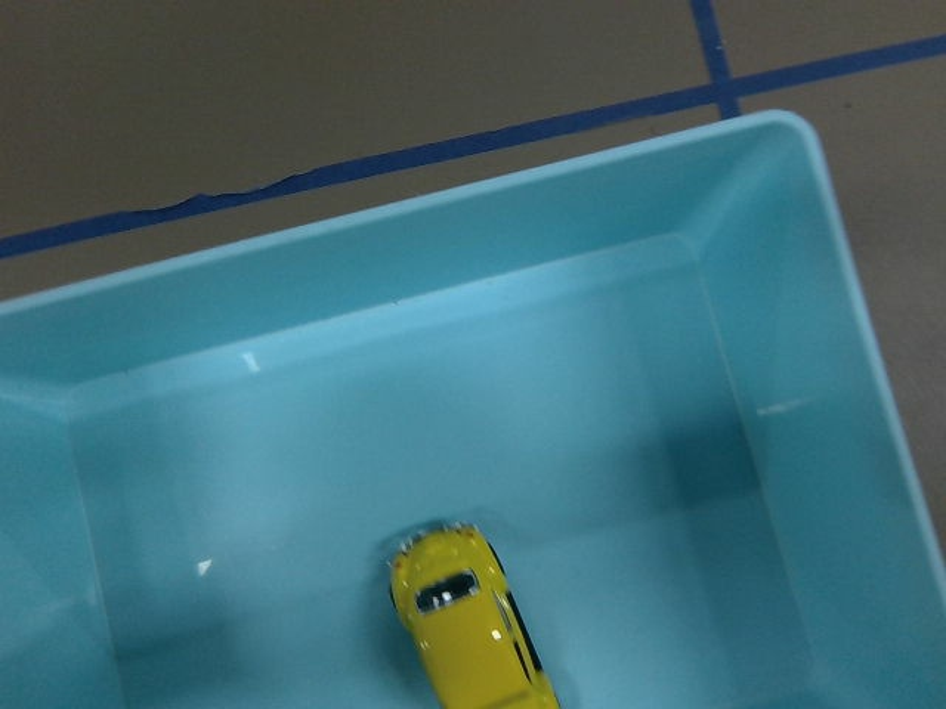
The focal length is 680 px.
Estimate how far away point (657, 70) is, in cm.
35.1
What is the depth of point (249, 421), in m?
0.322
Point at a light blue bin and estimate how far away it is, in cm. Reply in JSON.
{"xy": [602, 358], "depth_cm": 32.8}
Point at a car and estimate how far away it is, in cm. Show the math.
Position in the image: (451, 597)
Opposite edges: (416, 650), (516, 608)
Size in pixels = √((516 − 416)² + (650 − 608)²) = 108 px
True size ≈ 4.4 cm
Depth = focal length × true size / size in pixels = 680 × 4.4 / 108 = 27.7 cm
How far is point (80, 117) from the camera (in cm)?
34.4
